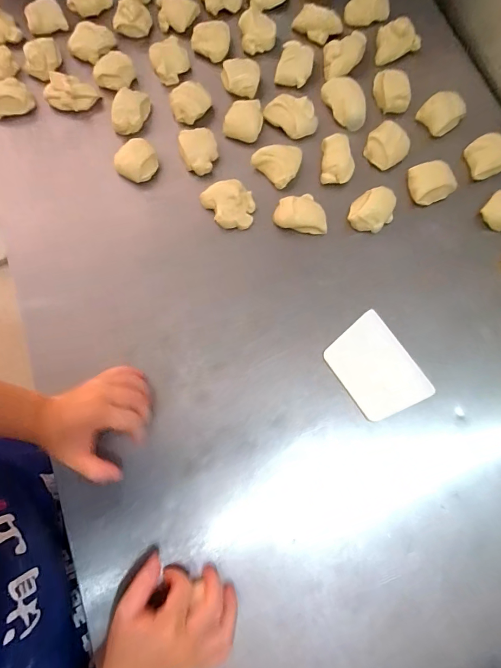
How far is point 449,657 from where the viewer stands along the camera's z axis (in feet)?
1.365

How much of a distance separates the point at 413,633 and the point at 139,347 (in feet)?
1.568

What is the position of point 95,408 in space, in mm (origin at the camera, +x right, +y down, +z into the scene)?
(-177, 85, 430)

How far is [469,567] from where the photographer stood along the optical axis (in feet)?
1.485

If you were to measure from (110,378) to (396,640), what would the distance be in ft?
1.460

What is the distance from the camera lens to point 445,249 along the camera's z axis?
0.544m

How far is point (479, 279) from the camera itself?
1.743 feet

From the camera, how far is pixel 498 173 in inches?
21.63

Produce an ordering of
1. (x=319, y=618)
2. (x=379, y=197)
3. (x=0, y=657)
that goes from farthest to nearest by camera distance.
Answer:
1. (x=379, y=197)
2. (x=319, y=618)
3. (x=0, y=657)

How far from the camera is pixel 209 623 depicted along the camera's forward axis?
0.394m

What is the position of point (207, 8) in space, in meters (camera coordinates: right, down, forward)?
(-0.071, -0.546, 0.632)

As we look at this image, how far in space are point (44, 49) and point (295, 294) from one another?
56.6 centimetres

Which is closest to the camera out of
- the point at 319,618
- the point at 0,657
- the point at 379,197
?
the point at 0,657

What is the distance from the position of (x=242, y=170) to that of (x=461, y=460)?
0.506 metres

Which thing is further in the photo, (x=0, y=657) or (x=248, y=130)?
(x=248, y=130)

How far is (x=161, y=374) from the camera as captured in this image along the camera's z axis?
504 mm

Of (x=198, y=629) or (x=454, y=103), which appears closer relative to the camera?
(x=198, y=629)

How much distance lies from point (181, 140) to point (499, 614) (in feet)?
2.424

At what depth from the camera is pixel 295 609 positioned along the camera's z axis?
0.434m

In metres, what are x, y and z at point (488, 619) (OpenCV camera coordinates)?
(0.275, 0.329, 0.434)

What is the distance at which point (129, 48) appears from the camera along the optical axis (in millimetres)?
643

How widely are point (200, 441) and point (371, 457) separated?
21.6cm
